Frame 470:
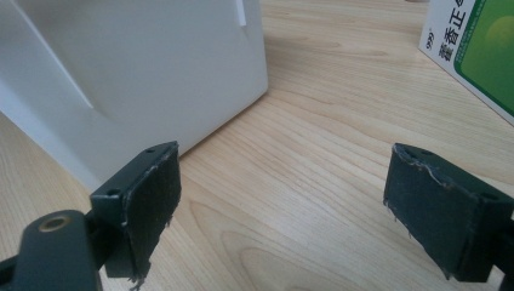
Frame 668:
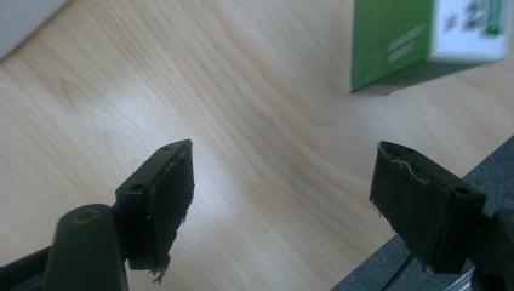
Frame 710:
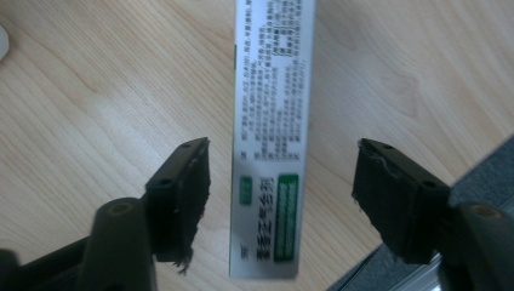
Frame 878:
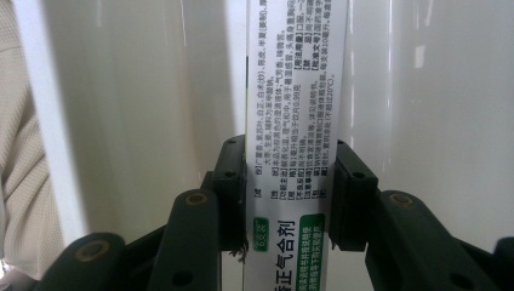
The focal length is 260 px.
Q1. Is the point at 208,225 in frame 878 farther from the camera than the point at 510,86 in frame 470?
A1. no

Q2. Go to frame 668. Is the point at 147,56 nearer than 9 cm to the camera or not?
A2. no

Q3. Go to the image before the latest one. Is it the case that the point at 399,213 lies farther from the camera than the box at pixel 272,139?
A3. no

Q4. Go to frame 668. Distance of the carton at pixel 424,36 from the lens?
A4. 10.3 cm

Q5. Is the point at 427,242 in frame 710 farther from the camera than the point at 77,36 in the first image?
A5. no

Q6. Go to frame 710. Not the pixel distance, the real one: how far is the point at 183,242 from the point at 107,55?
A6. 15.7 cm

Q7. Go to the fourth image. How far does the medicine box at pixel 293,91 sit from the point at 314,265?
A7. 5.8 cm

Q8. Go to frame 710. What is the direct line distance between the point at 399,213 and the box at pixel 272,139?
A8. 4.6 cm

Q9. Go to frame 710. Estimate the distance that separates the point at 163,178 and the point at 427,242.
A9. 7.4 cm

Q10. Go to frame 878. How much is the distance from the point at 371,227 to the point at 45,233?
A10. 30.1 cm

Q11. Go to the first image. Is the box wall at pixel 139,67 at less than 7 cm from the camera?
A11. no

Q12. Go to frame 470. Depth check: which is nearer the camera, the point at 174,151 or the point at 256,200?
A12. the point at 174,151

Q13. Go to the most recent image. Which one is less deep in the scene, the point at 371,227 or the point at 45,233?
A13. the point at 371,227

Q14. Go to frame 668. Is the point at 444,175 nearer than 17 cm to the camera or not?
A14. yes

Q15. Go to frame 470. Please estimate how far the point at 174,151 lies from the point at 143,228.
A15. 2.9 cm

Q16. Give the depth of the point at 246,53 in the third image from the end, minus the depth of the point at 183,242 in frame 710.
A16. 11.4 cm

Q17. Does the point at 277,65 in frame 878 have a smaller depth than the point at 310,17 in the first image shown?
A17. yes

